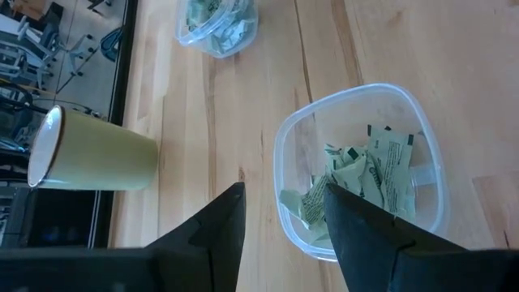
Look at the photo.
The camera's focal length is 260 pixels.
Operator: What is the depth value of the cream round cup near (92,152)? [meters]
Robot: 0.29 m
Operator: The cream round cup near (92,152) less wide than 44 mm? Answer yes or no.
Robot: no
